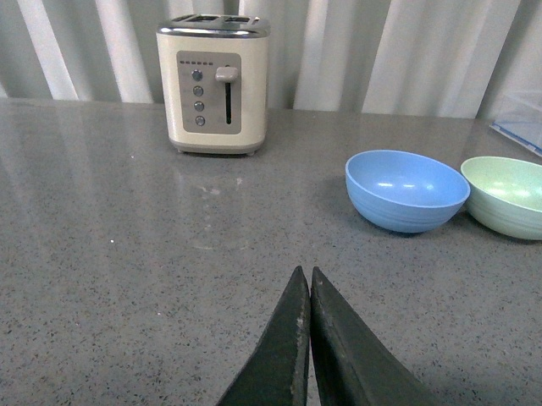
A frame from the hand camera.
Judging by depth only, is the spot at [345, 90] nearer to the viewer than the spot at [182, 105]?
(A) Yes
(B) No
B

Judging by depth only, is the spot at [417, 178] nearer to the viewer than the spot at [376, 136]?
(A) Yes
(B) No
A

Judging by depth only, is the spot at [509, 288] nearer to the viewer than the spot at [301, 41]?
(A) No
(B) Yes
B

how far apart the spot at [417, 178] and the spot at [31, 180]
(A) 1049 millimetres
(B) 505 millimetres
(C) 243 millimetres
B

